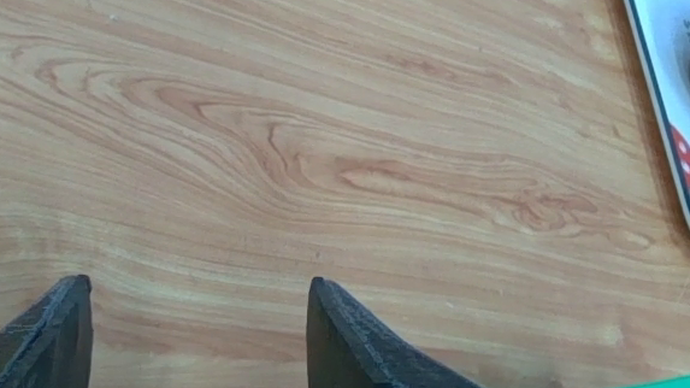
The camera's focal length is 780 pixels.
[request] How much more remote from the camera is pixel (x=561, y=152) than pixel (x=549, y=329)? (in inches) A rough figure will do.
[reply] 3
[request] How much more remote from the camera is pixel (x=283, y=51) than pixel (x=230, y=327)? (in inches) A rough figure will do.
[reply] 3
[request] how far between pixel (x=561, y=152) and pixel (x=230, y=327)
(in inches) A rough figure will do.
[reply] 11
